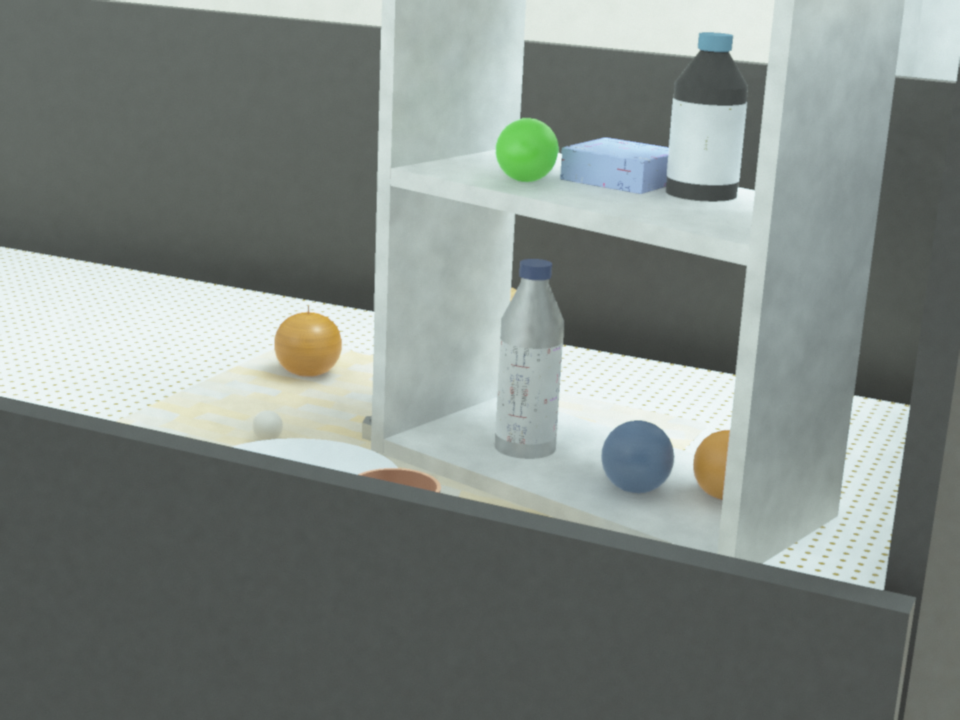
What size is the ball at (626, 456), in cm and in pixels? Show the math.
Actual span ≈ 6.5 cm
Endpoints: (601, 456), (674, 456)
Span in pixels = 674 - 601 = 73 px
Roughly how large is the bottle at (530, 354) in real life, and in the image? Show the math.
Actual span ≈ 19.1 cm
Endpoints: (524, 458), (536, 259)
Span in pixels = sqrt((536 - 524)^2 + (458 - 259)^2) = 199 px
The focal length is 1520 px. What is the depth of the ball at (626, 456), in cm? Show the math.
Distance from the camera = focal length * actual span / span in pixels = 1520 * 6.5 / 73 = 135.3 cm
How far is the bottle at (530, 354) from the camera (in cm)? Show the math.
Distance from the camera = focal length * actual span / span in pixels = 1520 * 19.1 / 199 = 145.9 cm
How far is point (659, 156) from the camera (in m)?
1.36
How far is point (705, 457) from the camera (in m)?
1.36
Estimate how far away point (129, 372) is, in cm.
169.0
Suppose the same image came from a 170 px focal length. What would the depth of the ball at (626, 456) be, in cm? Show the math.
Distance from the camera = focal length * actual span / span in pixels = 170 * 6.5 / 73 = 15.1 cm
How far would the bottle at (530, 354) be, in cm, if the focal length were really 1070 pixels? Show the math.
Distance from the camera = focal length * actual span / span in pixels = 1070 * 19.1 / 199 = 102.7 cm
